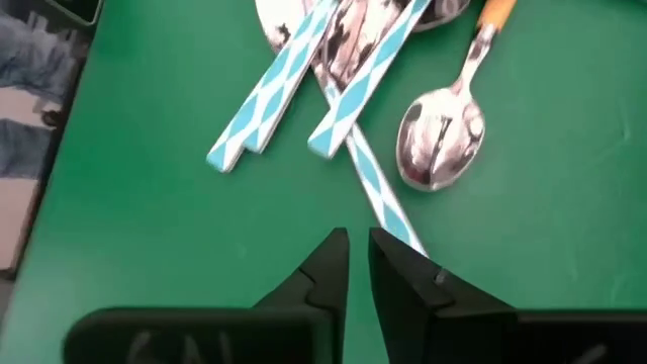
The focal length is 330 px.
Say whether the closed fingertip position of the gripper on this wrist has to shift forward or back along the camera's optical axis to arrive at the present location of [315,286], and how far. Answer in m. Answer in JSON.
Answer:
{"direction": "back", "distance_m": 0.044}

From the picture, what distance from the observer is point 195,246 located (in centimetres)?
20.0

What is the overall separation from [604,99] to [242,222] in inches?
8.05

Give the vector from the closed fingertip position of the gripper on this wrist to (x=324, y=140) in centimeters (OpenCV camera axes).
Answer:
(-1.2, -4.3, 6.3)

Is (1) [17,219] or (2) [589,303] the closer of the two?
(2) [589,303]

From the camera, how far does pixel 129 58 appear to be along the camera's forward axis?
235 mm

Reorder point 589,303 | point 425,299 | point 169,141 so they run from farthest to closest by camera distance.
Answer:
point 169,141 > point 589,303 > point 425,299

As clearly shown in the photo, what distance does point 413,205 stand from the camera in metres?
0.176

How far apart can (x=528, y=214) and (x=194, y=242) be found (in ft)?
0.614

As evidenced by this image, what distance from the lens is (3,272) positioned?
227mm

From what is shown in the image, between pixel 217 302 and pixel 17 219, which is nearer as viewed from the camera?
pixel 217 302

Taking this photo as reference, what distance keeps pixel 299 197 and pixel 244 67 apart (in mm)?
95

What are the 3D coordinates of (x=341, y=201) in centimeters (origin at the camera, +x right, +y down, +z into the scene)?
(0.8, 0.9, 18.5)

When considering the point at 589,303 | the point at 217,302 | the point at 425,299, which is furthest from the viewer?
the point at 217,302

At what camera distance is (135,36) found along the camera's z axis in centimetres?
23.7

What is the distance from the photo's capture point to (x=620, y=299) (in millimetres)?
149

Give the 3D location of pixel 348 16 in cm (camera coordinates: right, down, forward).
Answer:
(1.3, -9.8, 18.9)

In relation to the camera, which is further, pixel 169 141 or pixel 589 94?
pixel 169 141

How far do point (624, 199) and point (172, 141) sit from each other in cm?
25.5

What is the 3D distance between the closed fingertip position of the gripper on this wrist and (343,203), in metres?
0.076

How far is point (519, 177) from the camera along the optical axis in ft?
0.547

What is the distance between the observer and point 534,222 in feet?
0.531

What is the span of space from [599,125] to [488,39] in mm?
71

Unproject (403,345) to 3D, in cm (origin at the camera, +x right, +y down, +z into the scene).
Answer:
(1.7, 3.6, 7.3)

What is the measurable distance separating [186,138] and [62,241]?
0.114 meters

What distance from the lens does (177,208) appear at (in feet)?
0.678

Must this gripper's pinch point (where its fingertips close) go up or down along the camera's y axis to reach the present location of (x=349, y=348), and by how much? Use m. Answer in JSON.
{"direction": "down", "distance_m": 0.067}
